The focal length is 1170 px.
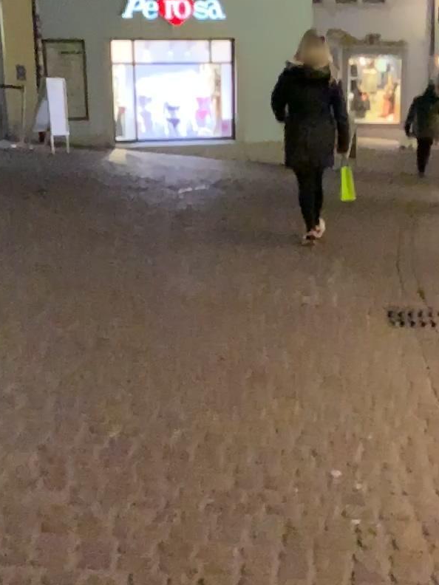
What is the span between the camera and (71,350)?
501 centimetres

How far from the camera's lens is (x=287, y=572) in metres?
2.97

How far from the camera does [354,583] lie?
2.92 m

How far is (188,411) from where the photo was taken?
426 cm

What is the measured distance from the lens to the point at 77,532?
10.4 feet

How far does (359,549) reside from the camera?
311 cm

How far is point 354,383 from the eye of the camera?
15.4ft

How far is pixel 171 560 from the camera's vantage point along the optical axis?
9.90ft
